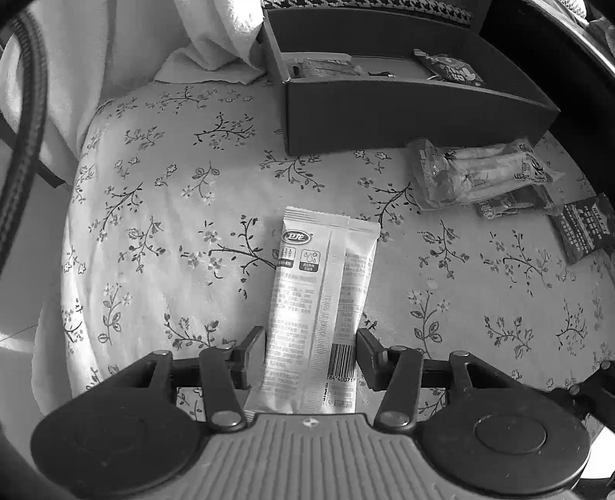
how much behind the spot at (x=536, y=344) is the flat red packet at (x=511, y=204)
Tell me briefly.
0.029 meters more distance.
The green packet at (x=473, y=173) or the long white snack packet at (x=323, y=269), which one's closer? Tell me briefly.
The long white snack packet is nearer the lens.
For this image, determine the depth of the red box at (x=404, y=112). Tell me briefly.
It's 0.177 meters away.
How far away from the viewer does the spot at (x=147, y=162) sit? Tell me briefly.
Roughly 0.207 meters from the viewpoint.
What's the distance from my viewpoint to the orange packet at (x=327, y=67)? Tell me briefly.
Roughly 0.221 meters from the viewpoint.
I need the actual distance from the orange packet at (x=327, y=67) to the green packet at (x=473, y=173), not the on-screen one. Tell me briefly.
0.162 meters
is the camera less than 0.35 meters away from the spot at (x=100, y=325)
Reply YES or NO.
YES
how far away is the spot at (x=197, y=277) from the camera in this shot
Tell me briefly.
0.176 meters.
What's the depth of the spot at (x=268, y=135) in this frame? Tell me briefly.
The camera is 0.217 meters from the spot at (x=268, y=135).
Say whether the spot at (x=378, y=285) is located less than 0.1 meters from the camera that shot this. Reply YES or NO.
NO
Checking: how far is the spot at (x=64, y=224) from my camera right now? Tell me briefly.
Estimated at 0.189 meters.
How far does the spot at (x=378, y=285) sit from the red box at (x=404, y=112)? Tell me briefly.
Estimated: 0.126 meters.
